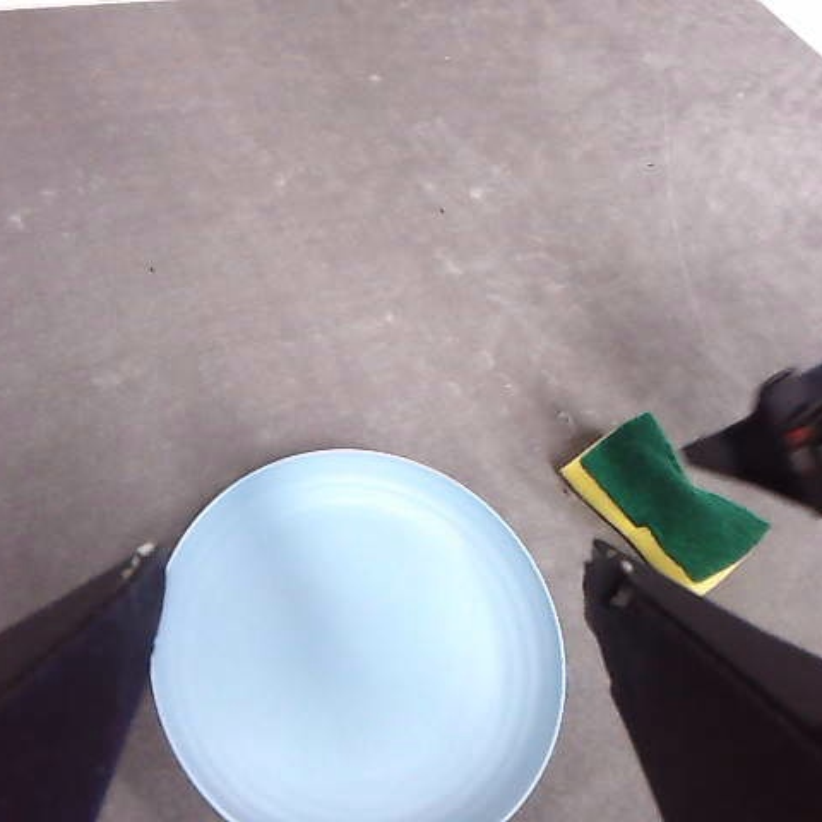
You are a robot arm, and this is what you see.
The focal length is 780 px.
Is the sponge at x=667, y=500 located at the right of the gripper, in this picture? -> Yes
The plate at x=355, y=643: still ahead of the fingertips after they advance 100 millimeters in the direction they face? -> Yes
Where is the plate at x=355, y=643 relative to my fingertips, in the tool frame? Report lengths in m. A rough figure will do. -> Move the gripper 0.01 meters left, 0.18 meters down and 0.21 meters forward.
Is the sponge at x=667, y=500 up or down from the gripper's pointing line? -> Go down.
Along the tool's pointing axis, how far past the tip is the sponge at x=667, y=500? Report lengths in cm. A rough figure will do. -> The sponge at x=667, y=500 is 30 centimeters ahead.
